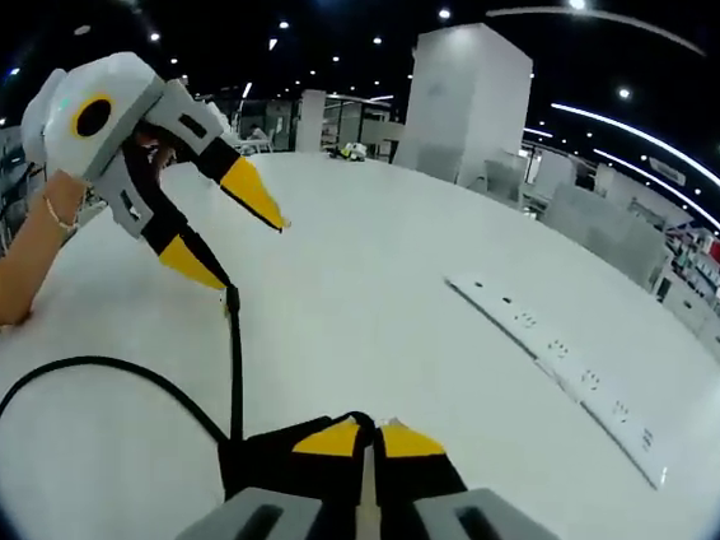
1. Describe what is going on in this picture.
A person's hand works a white handheld gripper holding one end of a black strap or cord over a white table, with another gripper at the bottom of the view and a large office-like room behind.
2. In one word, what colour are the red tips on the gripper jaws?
Yellow
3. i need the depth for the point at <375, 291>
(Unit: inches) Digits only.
8.9
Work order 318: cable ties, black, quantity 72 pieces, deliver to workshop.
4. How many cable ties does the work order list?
72 pieces
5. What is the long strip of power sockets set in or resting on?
The strip of sockets is on the white table.
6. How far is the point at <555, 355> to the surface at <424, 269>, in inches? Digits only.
6.1
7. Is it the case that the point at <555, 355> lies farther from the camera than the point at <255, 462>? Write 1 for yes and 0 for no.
1
